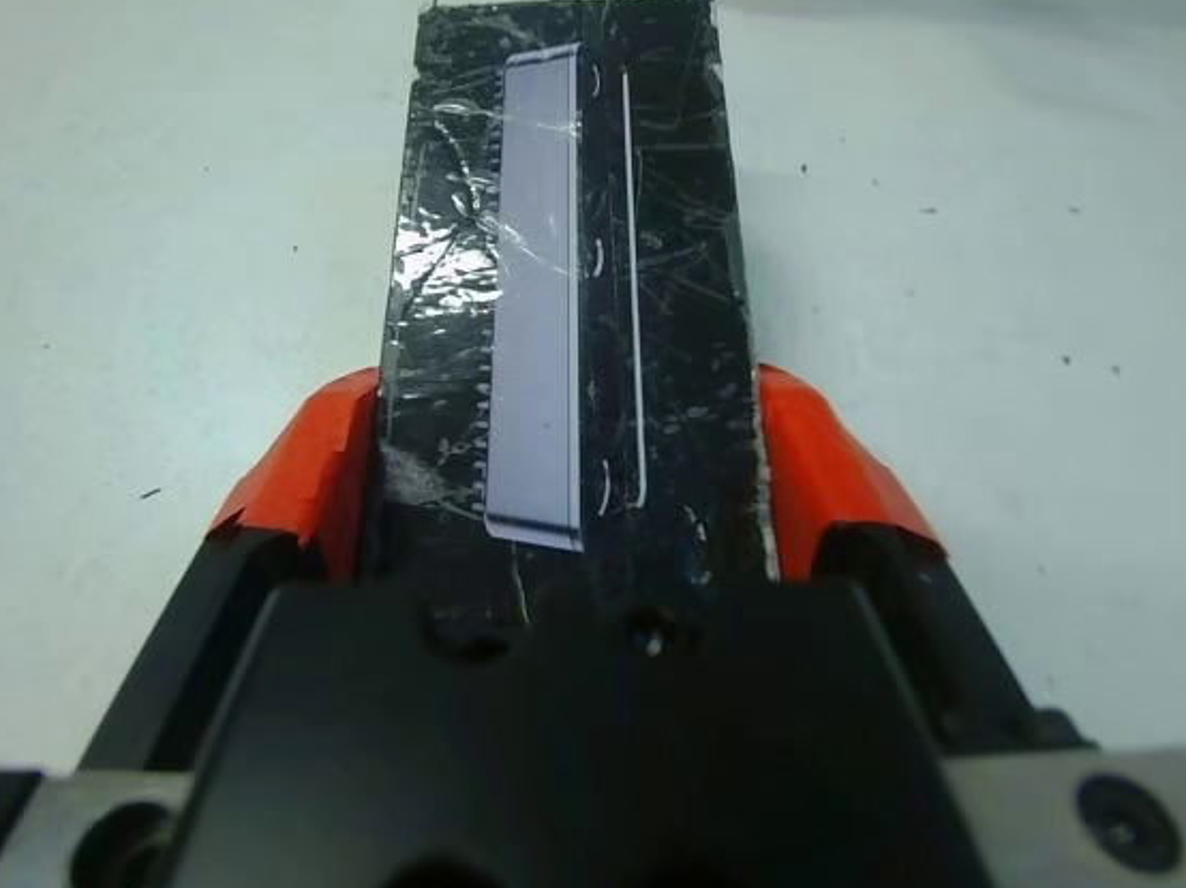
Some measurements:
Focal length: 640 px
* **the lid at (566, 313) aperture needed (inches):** 2.4
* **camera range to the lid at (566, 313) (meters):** 0.107
